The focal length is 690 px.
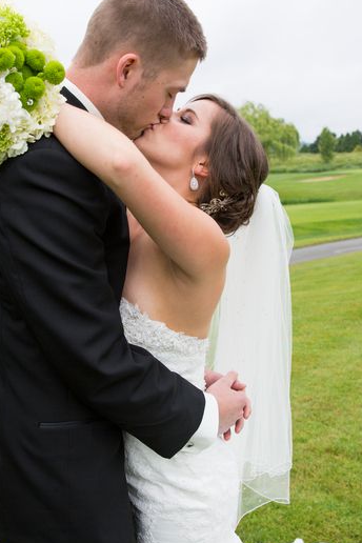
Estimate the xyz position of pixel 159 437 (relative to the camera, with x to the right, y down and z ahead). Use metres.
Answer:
(-0.07, 0.56, 2.34)

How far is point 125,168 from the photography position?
1.95 meters

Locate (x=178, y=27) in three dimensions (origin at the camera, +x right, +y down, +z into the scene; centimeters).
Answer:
(-1, -87, 244)

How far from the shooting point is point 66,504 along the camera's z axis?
7.32ft

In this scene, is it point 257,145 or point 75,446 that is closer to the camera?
point 75,446

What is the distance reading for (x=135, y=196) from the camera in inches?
79.4

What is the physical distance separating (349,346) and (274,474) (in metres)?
6.46

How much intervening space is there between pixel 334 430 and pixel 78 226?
18.1 ft

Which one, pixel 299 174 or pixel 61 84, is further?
pixel 299 174

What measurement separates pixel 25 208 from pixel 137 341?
84 cm

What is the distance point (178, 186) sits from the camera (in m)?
3.05

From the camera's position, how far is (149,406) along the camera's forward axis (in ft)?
7.33

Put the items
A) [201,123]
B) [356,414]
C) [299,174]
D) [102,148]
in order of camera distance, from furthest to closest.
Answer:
1. [299,174]
2. [356,414]
3. [201,123]
4. [102,148]

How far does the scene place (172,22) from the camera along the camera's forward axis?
7.95ft

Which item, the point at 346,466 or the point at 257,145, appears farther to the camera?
the point at 346,466

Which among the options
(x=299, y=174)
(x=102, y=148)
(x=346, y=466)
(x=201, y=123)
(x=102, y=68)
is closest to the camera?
(x=102, y=148)

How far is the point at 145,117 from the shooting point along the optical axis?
2.56 metres

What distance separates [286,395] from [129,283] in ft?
5.63

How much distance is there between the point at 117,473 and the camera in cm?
235

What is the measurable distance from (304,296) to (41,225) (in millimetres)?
14037

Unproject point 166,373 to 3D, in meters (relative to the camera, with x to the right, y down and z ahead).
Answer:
(-0.05, 0.34, 2.34)

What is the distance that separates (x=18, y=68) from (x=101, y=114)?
1.83ft

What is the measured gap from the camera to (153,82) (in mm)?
2487
